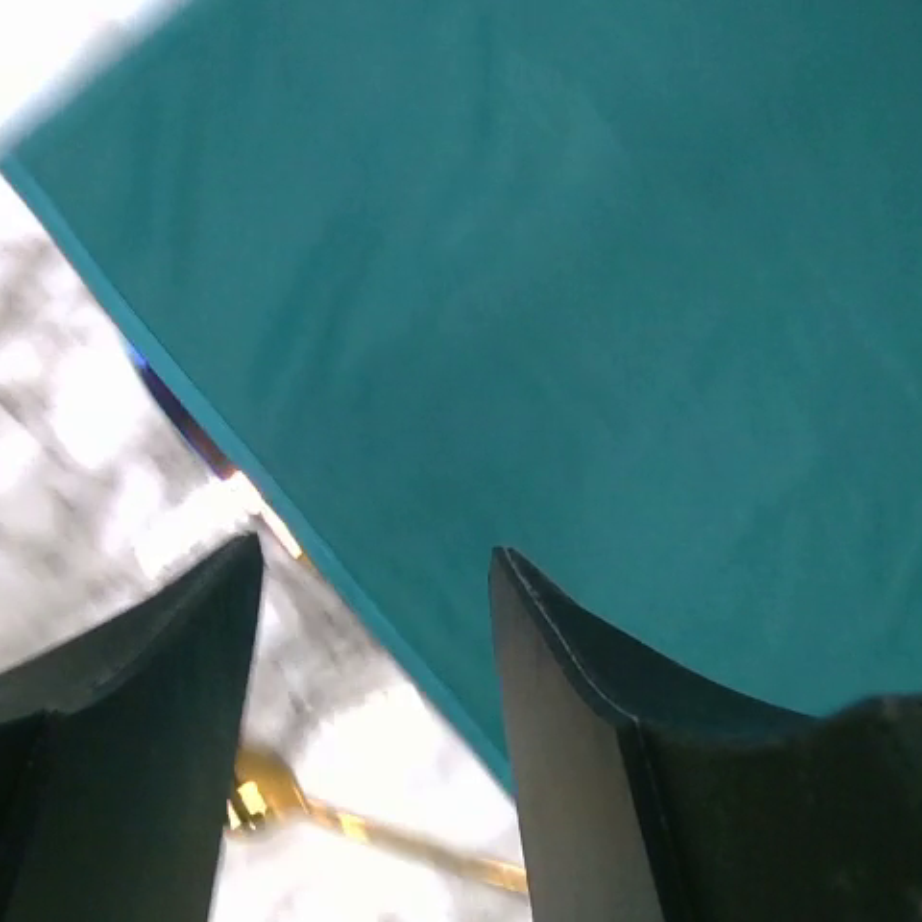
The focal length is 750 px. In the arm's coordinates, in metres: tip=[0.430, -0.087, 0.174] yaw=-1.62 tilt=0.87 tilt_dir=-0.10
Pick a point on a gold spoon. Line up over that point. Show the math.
Gold spoon: pixel (269, 798)
Where the gripper would land: (363, 515)
Gap right in the picture ≈ -0.037 m
Gap up in the picture ≈ -0.109 m
Picture right, in the arm's axes = (cos(yaw), sin(yaw)) = (cos(-1.62), sin(-1.62)) = (-0.049, -0.999)
Picture up, in the arm's axes = (-sin(yaw), cos(yaw)) = (0.999, -0.049)
Move = gap right · picture right + gap up · picture up = -0.037 · (-0.049, -0.999) + (-0.109) · (0.999, -0.049) = (-0.107, 0.042) m
New position = tip + move = (0.430, -0.087) + (-0.107, 0.042) = (0.323, -0.045) m
Length of the move = √((-0.107)² + 0.042²) = 0.115 m
Lined up before moving (within 0.02 m)? 0.115 ≥ 0.02, so no
